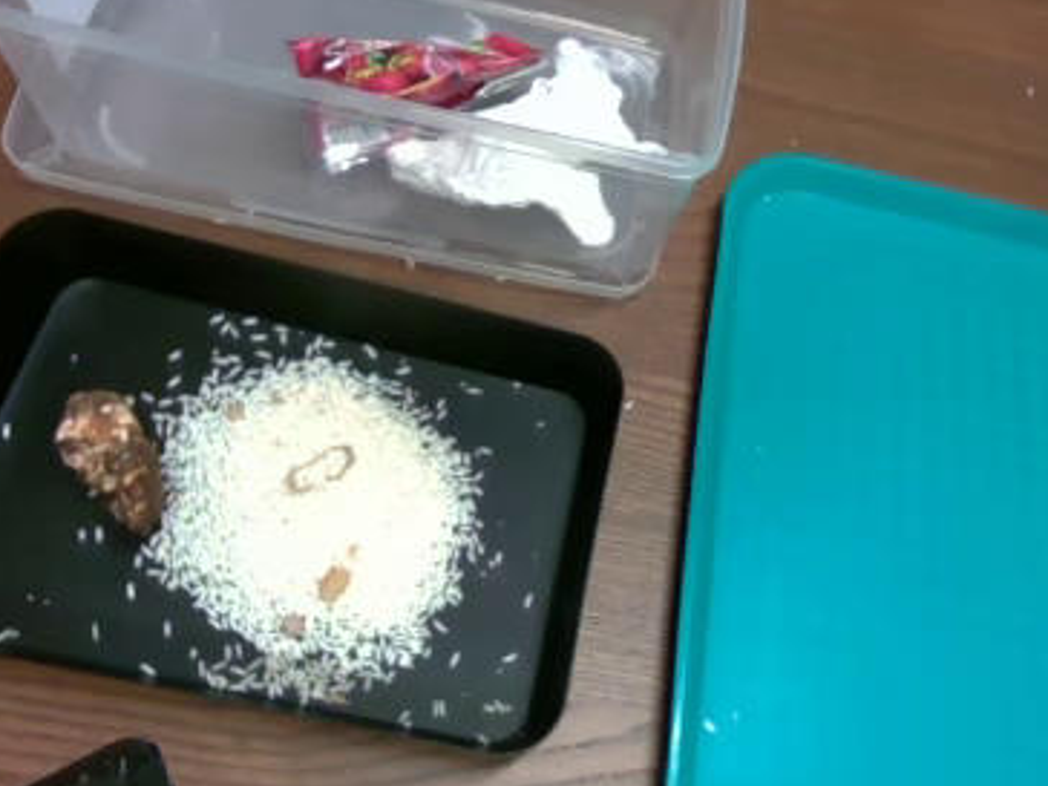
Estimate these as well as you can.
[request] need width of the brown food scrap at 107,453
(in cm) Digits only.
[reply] 3.0
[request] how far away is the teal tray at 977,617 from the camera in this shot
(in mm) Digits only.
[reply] 451
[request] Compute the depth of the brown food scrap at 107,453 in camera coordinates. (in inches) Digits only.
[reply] 14.7
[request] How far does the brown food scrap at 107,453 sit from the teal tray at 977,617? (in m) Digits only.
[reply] 0.394
